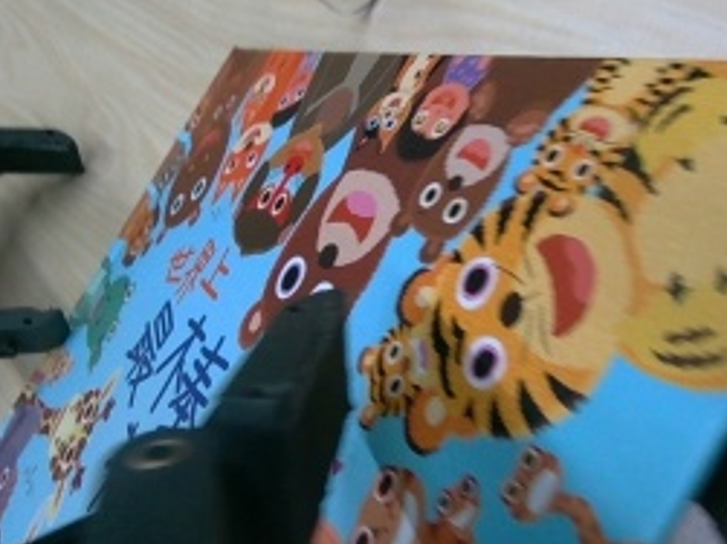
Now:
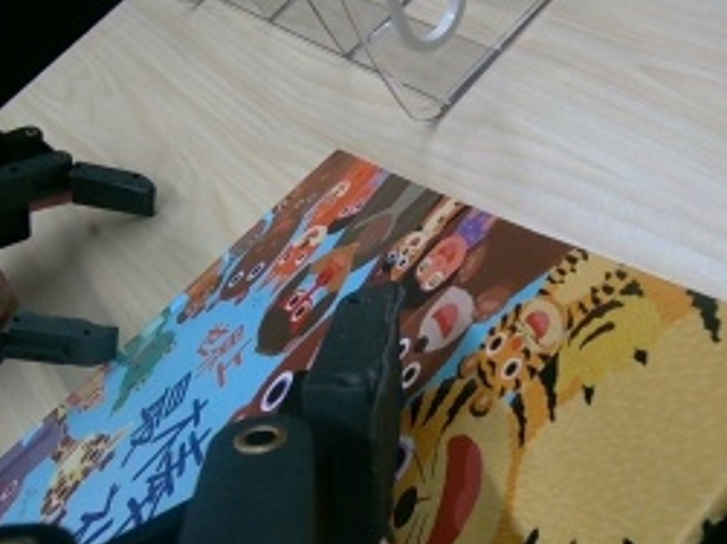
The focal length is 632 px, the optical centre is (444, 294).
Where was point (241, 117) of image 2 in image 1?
[160, 46]
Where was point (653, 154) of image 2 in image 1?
[624, 4]
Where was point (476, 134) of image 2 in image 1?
[415, 18]
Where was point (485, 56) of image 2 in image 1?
out of view
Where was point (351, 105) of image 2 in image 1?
[274, 10]
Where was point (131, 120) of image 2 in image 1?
[50, 71]
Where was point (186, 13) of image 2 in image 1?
out of view
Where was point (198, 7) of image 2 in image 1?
out of view
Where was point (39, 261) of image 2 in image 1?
out of view
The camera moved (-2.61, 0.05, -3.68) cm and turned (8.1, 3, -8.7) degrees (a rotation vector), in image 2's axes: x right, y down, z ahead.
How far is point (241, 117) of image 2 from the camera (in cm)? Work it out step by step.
Match in image 1: (160, 46)
Lens distortion: small
Without the rotation = (160, 46) rotated by (-8.1, -3, 8.7) degrees = (168, 99)
Disparity in x = 168 - 241 = -73 px
Pixels from centre = 168 - 444 = -276 px
Depth = (focal length * move right - pixels from centre * move ahead) / disparity = (632 * (-2.61) - (-276) * (-3.68)) / (-73) = (-1649.52 - 1015.68) / (-73) = -2665.2 / (-73) = 36.5 cm
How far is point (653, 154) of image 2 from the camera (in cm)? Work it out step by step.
Match in image 1: (624, 4)
Lens distortion: small
Without the rotation = (624, 4) rotated by (-8.1, -3, 8.7) degrees = (613, 135)
Disparity in x = 613 - 653 = -40 px
Pixels from centre = 613 - 444 = 169 px
Depth = (focal length * move right - pixels from centre * move ahead) / disparity = (632 * (-2.61) - 169 * (-3.68)) / (-40) = (-1649.52 - (-621.92)) / (-40) = -1027.6 / (-40) = 25.7 cm
